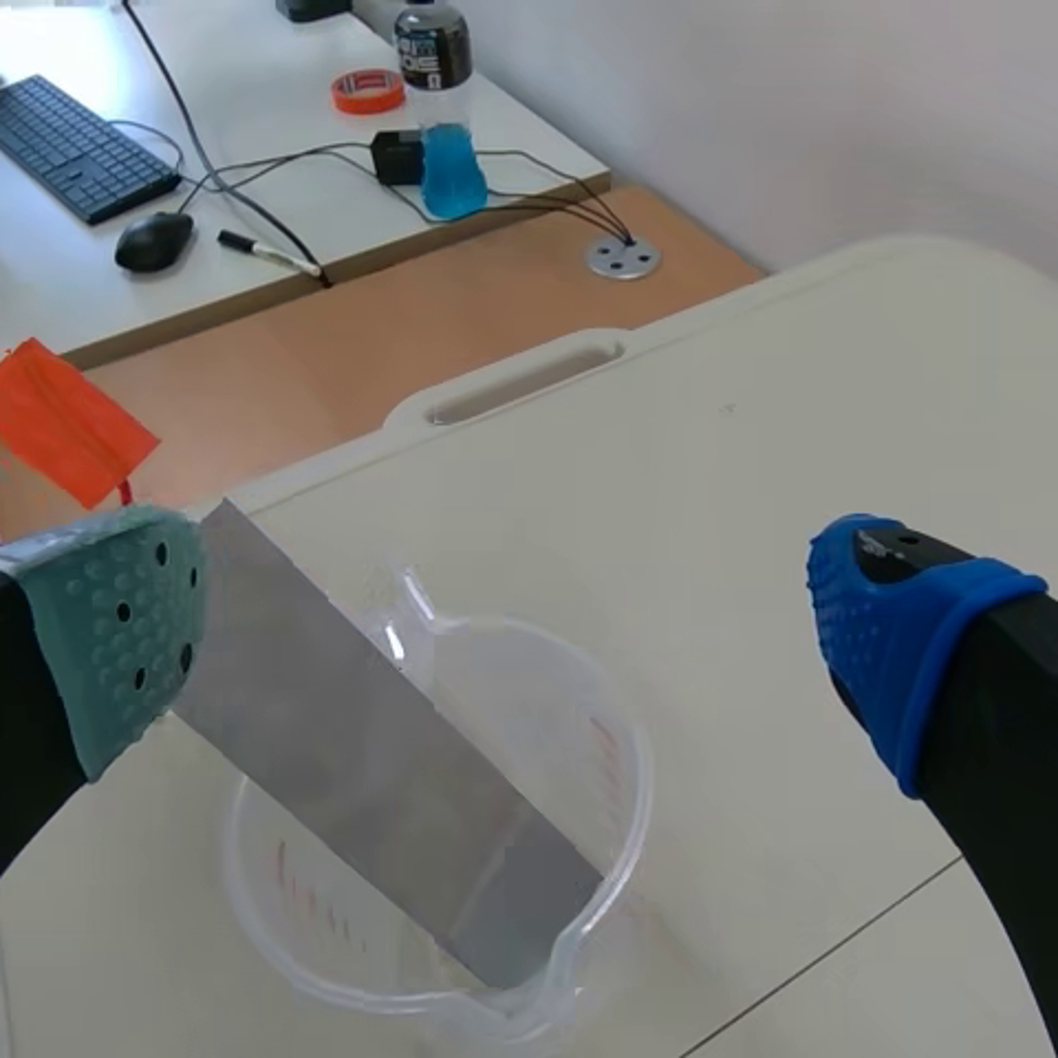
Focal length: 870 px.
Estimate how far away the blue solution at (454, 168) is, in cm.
83.3
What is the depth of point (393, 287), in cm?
84.4
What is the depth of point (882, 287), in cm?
44.9
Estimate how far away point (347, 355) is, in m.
0.779
